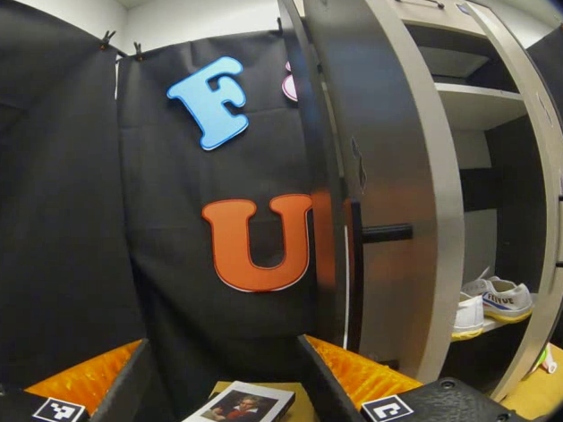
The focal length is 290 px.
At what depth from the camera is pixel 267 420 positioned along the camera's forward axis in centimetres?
46.1

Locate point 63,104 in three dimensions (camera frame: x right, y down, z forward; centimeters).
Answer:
(-57.6, -34.6, 55.9)

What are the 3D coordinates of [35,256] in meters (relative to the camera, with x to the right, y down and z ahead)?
(-0.549, 0.116, 0.461)

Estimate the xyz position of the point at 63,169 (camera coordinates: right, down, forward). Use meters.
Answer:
(-0.548, -0.128, 0.566)

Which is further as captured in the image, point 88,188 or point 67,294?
point 88,188

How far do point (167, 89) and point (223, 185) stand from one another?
0.422 m

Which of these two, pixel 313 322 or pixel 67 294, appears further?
pixel 313 322

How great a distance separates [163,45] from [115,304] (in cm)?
106.6

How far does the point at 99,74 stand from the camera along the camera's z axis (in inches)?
26.96

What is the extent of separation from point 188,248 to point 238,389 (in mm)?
488

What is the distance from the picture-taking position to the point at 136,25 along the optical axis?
956mm

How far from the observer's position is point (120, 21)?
99.6cm

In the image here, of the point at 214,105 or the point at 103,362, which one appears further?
the point at 214,105

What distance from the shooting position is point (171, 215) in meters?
0.810

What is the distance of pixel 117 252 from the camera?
0.714 m

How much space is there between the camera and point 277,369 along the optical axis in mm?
818

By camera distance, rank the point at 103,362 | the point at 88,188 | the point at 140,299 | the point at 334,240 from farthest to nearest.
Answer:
the point at 140,299 > the point at 88,188 > the point at 334,240 > the point at 103,362

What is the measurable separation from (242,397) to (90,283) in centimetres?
51.5

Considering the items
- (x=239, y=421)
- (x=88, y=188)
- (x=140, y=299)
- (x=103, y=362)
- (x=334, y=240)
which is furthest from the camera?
(x=140, y=299)

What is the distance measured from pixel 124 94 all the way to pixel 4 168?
0.536 metres

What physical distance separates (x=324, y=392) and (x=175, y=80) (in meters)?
0.994

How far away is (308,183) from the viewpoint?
0.827 meters

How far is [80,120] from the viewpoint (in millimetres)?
621
